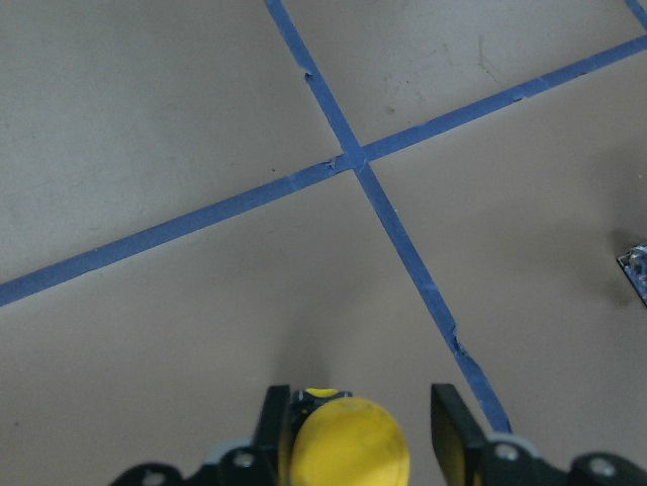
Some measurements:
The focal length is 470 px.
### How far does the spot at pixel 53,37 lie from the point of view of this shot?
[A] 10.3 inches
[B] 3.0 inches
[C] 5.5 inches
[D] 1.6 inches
[A] 10.3 inches

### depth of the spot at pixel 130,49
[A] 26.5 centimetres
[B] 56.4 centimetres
[A] 26.5 centimetres

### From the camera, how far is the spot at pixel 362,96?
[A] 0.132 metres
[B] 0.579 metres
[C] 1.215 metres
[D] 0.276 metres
[D] 0.276 metres

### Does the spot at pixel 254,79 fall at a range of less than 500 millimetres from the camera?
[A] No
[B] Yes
[B] Yes

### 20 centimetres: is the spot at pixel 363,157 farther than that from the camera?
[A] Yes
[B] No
[A] Yes

